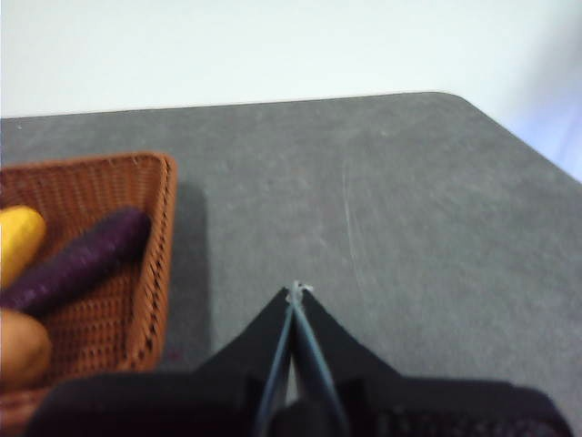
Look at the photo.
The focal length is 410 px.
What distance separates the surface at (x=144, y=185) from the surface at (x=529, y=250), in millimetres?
392 mm.
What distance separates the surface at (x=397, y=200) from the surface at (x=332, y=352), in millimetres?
401 mm.
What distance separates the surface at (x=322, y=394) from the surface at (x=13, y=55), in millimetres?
736 mm.
